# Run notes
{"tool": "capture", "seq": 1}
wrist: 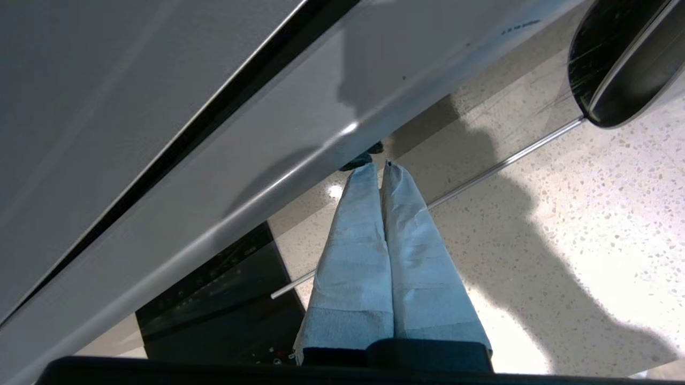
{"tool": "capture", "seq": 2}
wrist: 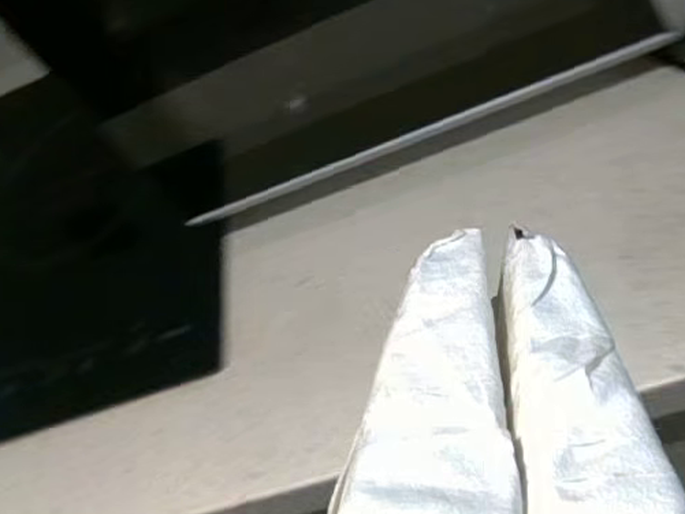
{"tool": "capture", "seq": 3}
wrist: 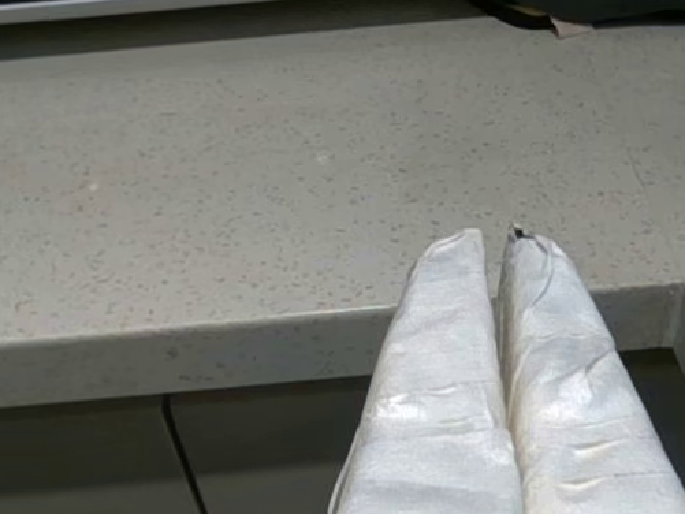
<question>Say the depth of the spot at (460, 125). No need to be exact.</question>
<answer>44 cm</answer>
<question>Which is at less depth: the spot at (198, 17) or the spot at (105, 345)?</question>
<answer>The spot at (105, 345)</answer>
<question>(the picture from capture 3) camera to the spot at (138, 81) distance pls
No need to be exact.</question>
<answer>50 cm</answer>
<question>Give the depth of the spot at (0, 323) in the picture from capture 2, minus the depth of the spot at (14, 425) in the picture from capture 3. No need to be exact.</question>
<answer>34 cm</answer>
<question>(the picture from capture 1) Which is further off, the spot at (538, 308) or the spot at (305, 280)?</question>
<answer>The spot at (305, 280)</answer>
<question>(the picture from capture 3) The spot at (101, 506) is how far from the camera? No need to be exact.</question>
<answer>46 cm</answer>
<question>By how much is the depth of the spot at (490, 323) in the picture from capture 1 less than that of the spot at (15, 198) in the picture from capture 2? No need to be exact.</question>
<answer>51 cm</answer>
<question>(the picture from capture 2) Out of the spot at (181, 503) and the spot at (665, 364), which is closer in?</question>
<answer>The spot at (665, 364)</answer>
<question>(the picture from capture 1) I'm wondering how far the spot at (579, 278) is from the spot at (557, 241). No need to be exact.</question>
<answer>4 cm</answer>
